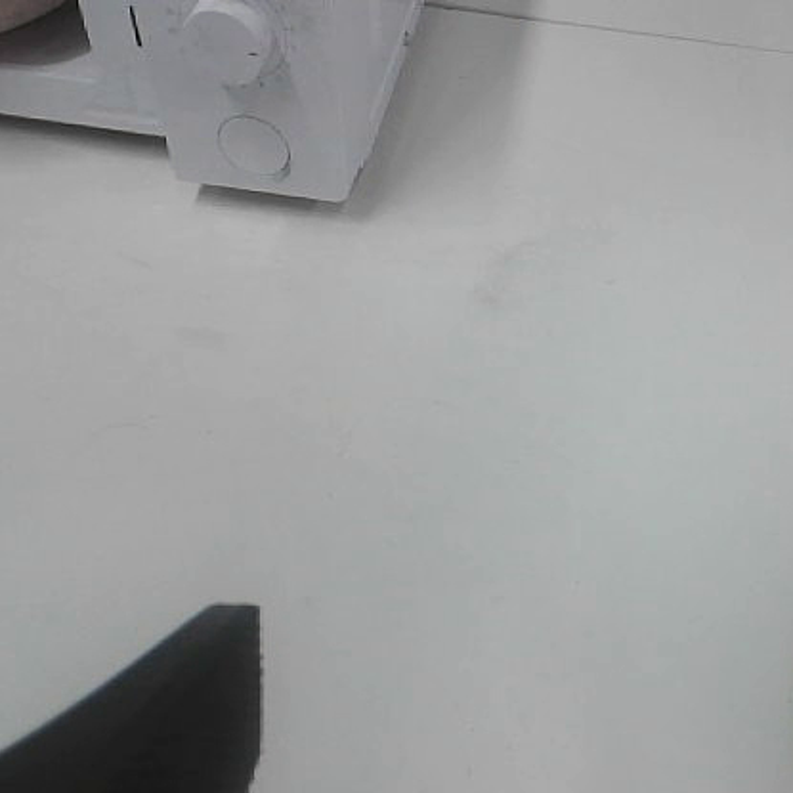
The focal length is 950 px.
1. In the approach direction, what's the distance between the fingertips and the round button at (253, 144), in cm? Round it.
41
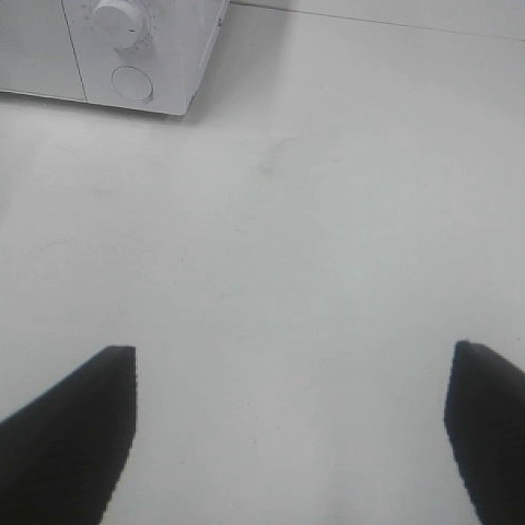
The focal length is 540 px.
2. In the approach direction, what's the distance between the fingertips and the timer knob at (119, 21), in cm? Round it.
36
